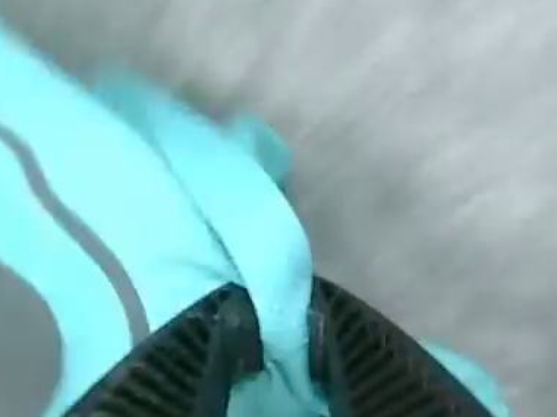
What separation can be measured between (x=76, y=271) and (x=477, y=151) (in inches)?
4.05

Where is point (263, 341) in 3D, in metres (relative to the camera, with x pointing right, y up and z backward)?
(-0.003, -0.026, -0.128)

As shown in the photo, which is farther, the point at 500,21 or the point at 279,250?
the point at 500,21

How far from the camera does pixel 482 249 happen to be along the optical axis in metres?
0.176

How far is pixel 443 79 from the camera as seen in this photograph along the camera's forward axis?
0.163m

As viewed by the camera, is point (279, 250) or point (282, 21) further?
point (282, 21)

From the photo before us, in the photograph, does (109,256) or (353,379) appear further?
(109,256)

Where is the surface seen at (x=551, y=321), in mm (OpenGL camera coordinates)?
(77, -32, -183)

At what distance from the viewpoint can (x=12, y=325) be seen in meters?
0.165

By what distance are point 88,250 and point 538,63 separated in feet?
0.388

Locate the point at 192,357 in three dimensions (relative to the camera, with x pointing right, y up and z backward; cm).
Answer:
(-1.4, -2.5, -11.1)

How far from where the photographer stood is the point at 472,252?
0.176 metres

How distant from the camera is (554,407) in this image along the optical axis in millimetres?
191

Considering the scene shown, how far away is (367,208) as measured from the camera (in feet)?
0.563

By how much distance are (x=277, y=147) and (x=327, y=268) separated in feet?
0.116

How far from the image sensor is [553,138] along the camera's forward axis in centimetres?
16.8

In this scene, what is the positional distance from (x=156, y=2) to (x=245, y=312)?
0.078 m

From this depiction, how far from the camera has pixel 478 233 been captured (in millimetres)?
175

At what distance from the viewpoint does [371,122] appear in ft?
0.544

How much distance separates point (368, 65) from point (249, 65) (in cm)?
2.9

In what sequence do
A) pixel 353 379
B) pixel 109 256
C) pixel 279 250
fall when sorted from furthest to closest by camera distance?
1. pixel 109 256
2. pixel 279 250
3. pixel 353 379

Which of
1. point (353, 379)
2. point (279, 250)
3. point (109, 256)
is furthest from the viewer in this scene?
point (109, 256)

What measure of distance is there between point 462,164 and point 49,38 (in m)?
0.105
